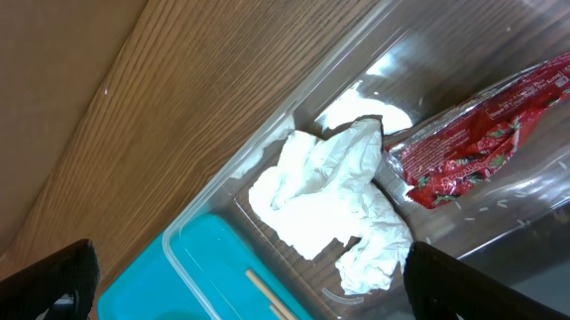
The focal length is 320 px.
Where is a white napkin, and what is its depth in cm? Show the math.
Position in the image: (315, 199)
Edge pixels: (273, 228), (385, 197)
Span in pixels = sqrt((385 - 273)**2 + (228 - 197)**2) = 116 px
Actual span ~ 10.4 cm
Depth = focal length * actual span / span in pixels = 320 * 10.4 / 116 = 28.7 cm
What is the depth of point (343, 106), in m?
0.266
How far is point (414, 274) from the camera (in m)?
0.089
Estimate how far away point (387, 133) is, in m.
0.255
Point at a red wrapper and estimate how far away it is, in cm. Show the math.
Position in the image: (465, 143)
Edge pixels: (473, 98), (509, 158)
Span in pixels = sqrt((509 - 473)**2 + (158 - 98)**2) = 70 px
Actual span ~ 4.3 cm
Depth = focal length * actual span / span in pixels = 320 * 4.3 / 70 = 19.7 cm
